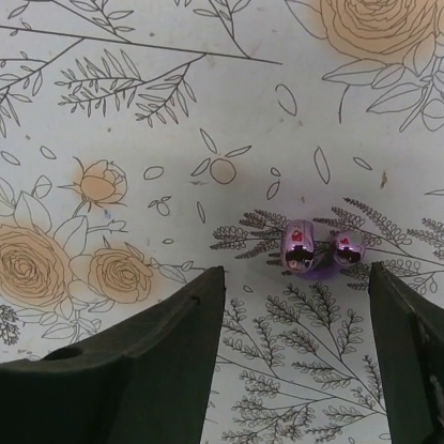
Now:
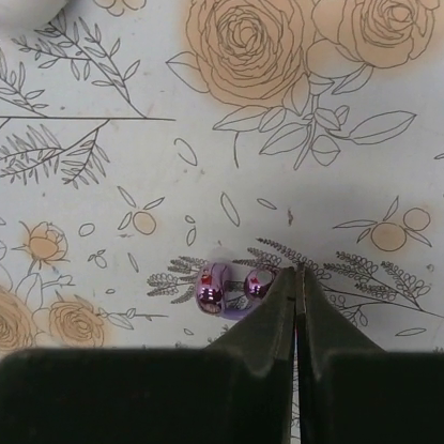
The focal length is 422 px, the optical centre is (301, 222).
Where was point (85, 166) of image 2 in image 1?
[165, 103]
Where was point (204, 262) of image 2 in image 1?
[282, 218]
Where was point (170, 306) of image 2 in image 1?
[233, 261]
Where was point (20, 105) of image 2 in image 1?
[100, 25]
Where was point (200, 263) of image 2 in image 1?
[277, 219]
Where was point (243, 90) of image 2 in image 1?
[364, 41]
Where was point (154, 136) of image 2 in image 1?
[254, 79]
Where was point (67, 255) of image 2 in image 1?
[125, 198]
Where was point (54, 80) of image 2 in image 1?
[147, 2]
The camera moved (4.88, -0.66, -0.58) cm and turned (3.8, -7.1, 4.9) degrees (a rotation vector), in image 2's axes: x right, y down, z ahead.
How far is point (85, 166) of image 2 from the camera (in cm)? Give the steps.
Match in image 1: (165, 103)
Lens distortion: small
With the camera's turn undone = (165, 103) rotated by (-3.8, 7.1, -4.9) degrees = (214, 145)
Disparity in x = 214 - 85 = 129 px
Pixels from centre = 214 - 301 = -87 px
Depth = (focal length × move right - pixels from centre × move ahead) / disparity = (422 × 4.88 - (-87) × (-0.58)) / 129 = (2059.36 - 50.46) / 129 = 2008.9 / 129 = 15.6 cm
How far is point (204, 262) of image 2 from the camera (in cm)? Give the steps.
Match in image 1: (282, 218)
Lens distortion: small
With the camera's turn undone = (282, 218) rotated by (-3.8, 7.1, -4.9) degrees = (335, 245)
Disparity in x = 335 - 204 = 131 px
Pixels from centre = 335 - 301 = 34 px
Depth = (focal length × move right - pixels from centre × move ahead) / disparity = (422 × 4.88 - 34 × (-0.58)) / 131 = (2059.36 - (-19.72)) / 131 = 2079.08 / 131 = 15.9 cm
